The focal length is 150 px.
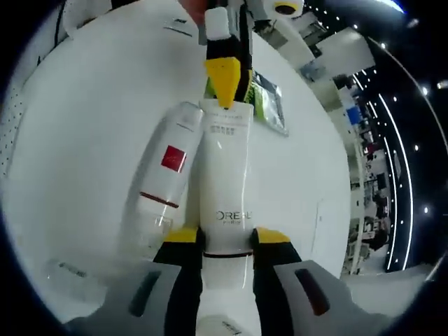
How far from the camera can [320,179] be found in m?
0.312

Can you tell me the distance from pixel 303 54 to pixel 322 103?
1.897 m

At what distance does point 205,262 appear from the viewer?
0.385ft

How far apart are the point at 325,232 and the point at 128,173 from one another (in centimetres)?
43.3

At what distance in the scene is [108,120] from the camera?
0.312 ft

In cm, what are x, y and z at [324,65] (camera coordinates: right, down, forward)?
(270.0, -274.9, 271.1)

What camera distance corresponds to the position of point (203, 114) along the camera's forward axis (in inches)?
5.12

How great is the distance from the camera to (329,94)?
2.395 meters

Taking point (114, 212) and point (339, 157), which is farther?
point (339, 157)

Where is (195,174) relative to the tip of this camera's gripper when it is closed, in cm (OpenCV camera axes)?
(-4.1, -4.6, 0.8)

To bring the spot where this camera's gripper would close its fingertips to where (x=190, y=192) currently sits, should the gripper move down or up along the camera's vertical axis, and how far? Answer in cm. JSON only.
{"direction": "up", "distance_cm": 3.1}

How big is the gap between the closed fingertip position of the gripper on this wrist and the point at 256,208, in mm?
49

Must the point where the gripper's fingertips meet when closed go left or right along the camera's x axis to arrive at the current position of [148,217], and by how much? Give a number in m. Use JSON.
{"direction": "left", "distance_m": 0.075}

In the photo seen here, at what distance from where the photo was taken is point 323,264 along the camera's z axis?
0.918 ft

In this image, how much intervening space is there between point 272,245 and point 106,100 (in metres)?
0.180

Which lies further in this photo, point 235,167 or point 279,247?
point 235,167

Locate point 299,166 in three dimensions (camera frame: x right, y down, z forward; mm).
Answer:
(135, 3, 253)

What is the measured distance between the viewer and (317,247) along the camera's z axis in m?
0.260

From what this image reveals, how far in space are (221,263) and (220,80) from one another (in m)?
0.169

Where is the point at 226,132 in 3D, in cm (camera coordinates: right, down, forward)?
(0.0, -3.0, 13.3)

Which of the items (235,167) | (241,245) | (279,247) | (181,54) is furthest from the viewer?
(181,54)

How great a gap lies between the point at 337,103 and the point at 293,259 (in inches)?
143.99

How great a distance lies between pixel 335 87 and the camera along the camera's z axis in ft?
7.236

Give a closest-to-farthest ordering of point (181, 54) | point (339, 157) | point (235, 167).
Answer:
point (235, 167), point (181, 54), point (339, 157)

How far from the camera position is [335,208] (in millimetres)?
376

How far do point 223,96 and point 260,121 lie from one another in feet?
0.324

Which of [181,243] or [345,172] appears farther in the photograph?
[345,172]
